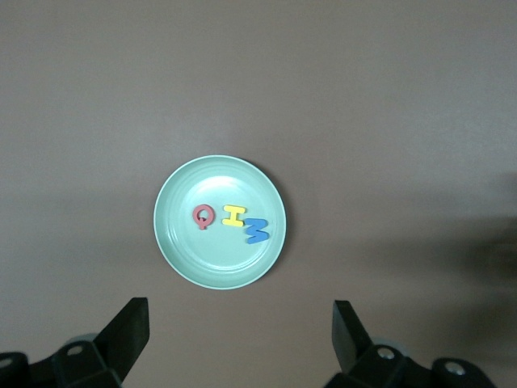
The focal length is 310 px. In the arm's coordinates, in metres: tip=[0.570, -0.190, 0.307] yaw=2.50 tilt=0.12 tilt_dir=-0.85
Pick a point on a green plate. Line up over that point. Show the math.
Green plate: pixel (220, 255)
Going straight down, the gripper lands at: (278, 227)
Offset right in the picture ≈ -0.091 m
Offset up in the picture ≈ -0.045 m
Picture right, in the arm's axes = (cos(yaw), sin(yaw)) = (cos(2.50), sin(2.50)) = (-0.801, 0.598)
Picture up, in the arm's axes = (-sin(yaw), cos(yaw)) = (-0.598, -0.801)
Move = offset right × picture right + offset up × picture up = -0.091 × (-0.801, 0.598) + (-0.045) × (-0.598, -0.801) = (0.100, -0.018) m
Goal = tip + move = (0.570, -0.190) + (0.100, -0.018) = (0.670, -0.208) m
Distance to move = √(0.100² + (-0.018)²) = 0.102 m
Lined up before moving (within 0.02 m)? 0.102 ≥ 0.02, so no
